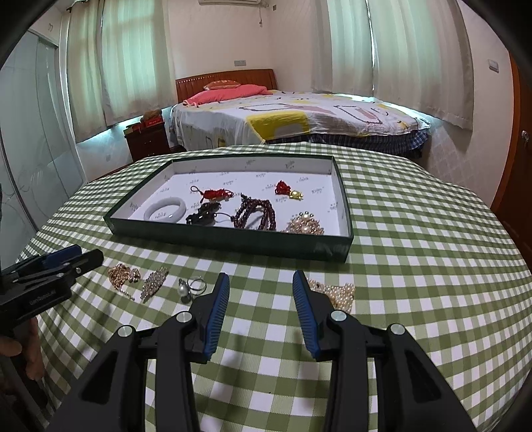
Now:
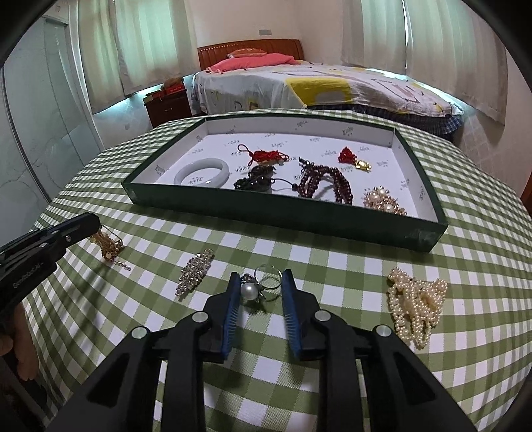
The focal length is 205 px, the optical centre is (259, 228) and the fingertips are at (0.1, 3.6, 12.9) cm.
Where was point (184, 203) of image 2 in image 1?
[150, 234]
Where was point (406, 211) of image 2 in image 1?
[324, 230]
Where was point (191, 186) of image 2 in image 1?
[156, 221]
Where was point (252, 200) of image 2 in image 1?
[198, 231]
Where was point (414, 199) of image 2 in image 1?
[339, 219]
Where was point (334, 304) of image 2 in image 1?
[249, 305]
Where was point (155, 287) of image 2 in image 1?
[127, 295]
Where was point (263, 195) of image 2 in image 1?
[205, 227]
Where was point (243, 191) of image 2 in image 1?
[191, 225]
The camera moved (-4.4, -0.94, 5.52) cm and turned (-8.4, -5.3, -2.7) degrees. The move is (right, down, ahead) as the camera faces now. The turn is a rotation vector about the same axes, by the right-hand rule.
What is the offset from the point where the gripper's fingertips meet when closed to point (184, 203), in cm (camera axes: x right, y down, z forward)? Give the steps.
In image 1: (150, 234)
Lens distortion: too large to triangulate
Estimated depth ≈ 18.8 cm
Right of the camera ≈ -7.3 cm
Down from the camera ≈ -2.4 cm
From the fingertips = (right, down, depth) − fingertips = (-7.3, -2.4, 18.8) − (0.1, 3.6, 12.9) = (-7.4, -6.0, 5.9) cm
Would closing now pinch that exact spot? no
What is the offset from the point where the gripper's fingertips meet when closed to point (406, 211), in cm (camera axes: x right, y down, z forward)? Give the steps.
In image 1: (324, 230)
Lens distortion: too large to triangulate
Estimated depth ≈ 16.4 cm
Right of the camera ≈ 14.7 cm
Down from the camera ≈ -1.7 cm
From the fingertips = (right, down, depth) − fingertips = (14.7, -1.7, 16.4) − (0.1, 3.6, 12.9) = (14.6, -5.3, 3.5) cm
Would closing now pinch that exact spot? no
